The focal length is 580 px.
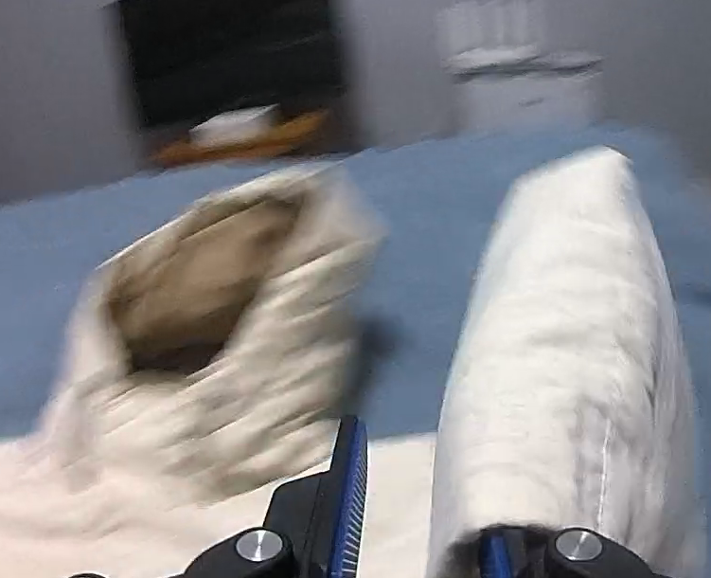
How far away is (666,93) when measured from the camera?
5.348 feet

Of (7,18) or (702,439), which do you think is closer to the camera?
(702,439)

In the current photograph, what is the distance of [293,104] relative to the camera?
5.674 ft

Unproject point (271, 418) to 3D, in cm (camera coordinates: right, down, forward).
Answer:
(-5.2, 7.8, 34.9)

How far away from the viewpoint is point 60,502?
12.51 inches

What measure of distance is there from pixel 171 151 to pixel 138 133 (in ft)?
0.974

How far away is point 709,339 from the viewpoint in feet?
1.303

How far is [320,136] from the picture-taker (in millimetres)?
1671

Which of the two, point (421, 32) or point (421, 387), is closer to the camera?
point (421, 387)

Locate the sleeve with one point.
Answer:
(564, 357)

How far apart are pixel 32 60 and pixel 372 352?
1.968 m

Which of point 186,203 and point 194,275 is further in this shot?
point 186,203

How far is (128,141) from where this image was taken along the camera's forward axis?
1910mm

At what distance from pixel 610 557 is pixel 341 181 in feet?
2.907

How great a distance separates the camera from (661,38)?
1548 mm

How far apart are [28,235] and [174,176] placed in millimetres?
312

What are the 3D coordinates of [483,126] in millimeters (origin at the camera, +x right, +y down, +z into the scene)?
(364, -473, 1634)

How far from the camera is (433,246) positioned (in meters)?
0.654
